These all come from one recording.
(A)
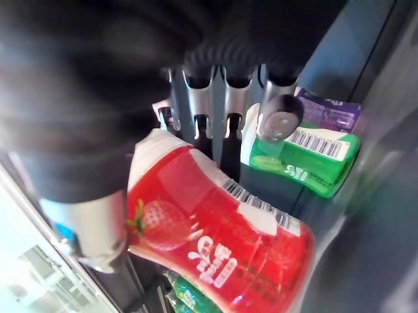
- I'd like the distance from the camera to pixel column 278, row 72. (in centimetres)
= 8.3
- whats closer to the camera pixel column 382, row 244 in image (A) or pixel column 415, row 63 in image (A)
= pixel column 382, row 244 in image (A)
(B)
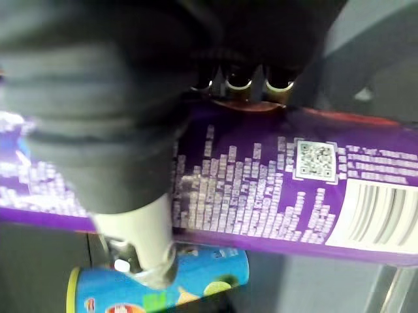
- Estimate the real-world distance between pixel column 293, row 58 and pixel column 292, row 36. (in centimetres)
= 1.1
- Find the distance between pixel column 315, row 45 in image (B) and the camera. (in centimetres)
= 7.5
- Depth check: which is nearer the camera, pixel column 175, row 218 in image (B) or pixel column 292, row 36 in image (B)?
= pixel column 292, row 36 in image (B)
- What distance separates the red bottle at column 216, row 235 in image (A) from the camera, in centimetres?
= 8.6
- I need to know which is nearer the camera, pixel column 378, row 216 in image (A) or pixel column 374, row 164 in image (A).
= pixel column 378, row 216 in image (A)
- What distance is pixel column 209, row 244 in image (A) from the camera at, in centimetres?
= 8.5
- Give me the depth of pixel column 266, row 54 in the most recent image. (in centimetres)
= 7.3
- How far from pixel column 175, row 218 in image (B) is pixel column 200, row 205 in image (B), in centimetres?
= 1.3
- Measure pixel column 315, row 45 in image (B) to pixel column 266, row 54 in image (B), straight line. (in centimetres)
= 1.9
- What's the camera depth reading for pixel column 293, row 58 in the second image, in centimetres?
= 7.8
